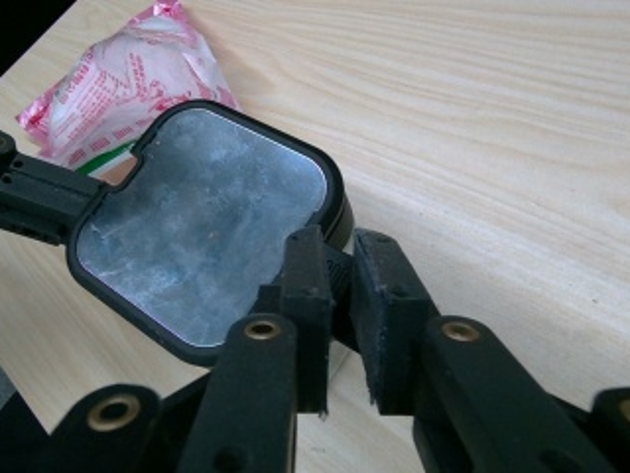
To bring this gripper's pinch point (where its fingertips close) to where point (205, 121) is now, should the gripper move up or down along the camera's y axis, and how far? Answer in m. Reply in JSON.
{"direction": "up", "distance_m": 0.047}

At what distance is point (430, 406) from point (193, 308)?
0.078 meters

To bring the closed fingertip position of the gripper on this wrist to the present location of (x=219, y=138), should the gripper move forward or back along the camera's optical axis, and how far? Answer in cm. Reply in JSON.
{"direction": "forward", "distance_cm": 3.5}

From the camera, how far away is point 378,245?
0.095 metres

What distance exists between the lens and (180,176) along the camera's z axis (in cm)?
14.5

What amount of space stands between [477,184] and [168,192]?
0.147 m

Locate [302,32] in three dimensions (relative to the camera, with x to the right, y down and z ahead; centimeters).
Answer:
(-0.9, -14.4, 30.1)

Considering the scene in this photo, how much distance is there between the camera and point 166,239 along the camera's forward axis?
138mm

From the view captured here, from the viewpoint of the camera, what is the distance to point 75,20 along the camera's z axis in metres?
0.408

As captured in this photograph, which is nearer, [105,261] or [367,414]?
[105,261]

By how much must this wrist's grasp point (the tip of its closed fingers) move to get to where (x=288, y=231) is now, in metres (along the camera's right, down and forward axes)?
(-0.012, -0.008, 0.008)

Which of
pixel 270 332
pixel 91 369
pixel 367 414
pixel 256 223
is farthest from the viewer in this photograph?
pixel 91 369

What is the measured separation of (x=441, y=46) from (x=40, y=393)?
30.6 cm

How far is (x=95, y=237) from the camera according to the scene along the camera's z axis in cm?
13.8

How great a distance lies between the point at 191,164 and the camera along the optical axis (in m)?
0.146

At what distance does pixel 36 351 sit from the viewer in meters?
0.245

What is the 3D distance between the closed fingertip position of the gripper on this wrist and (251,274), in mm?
23

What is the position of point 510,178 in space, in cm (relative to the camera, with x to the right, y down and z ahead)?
(9.4, -2.8, 20.9)

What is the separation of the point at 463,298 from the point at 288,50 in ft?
0.681

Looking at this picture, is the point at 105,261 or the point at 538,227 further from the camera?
the point at 538,227

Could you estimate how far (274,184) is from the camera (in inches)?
5.17

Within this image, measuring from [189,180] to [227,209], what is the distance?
0.71 inches

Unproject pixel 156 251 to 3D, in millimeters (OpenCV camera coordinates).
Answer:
(-52, 5, 137)

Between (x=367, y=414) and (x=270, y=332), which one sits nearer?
(x=270, y=332)

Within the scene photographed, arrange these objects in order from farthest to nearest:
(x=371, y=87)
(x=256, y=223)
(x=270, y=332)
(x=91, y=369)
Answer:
(x=371, y=87) → (x=91, y=369) → (x=256, y=223) → (x=270, y=332)

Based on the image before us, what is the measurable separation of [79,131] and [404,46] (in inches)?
8.50

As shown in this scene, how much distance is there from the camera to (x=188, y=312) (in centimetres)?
12.8
